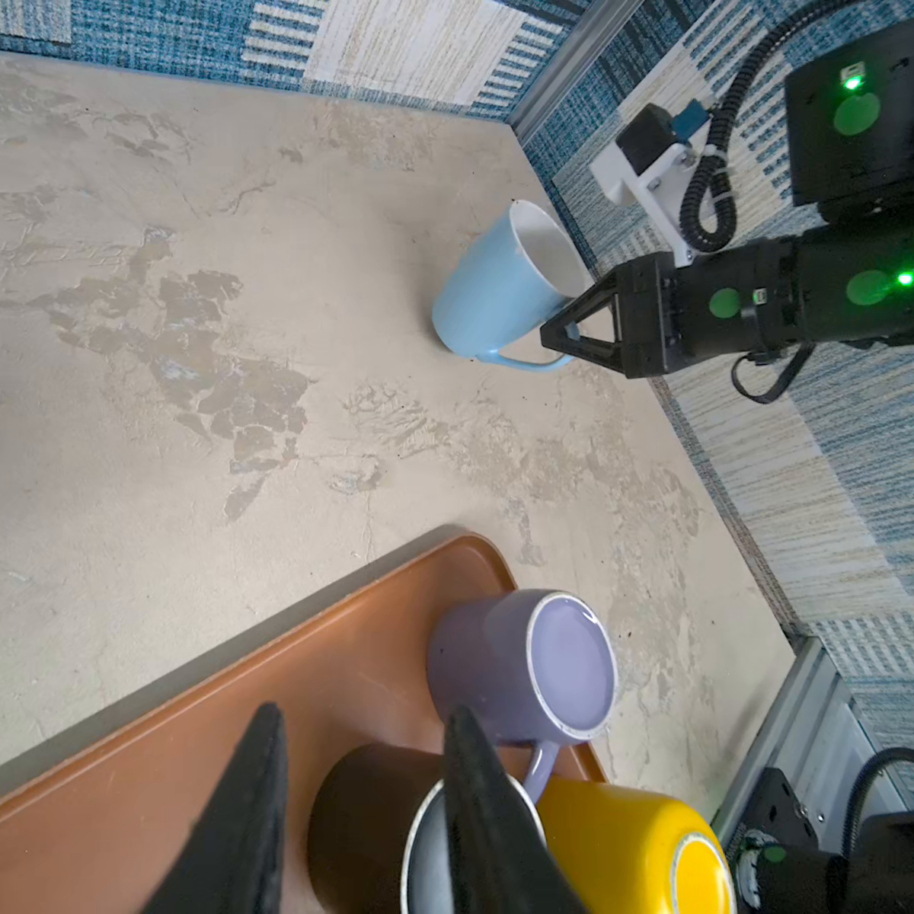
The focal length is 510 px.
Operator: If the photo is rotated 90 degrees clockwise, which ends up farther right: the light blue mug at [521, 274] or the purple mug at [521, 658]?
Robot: the light blue mug
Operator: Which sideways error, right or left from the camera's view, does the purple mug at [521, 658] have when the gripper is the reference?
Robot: right
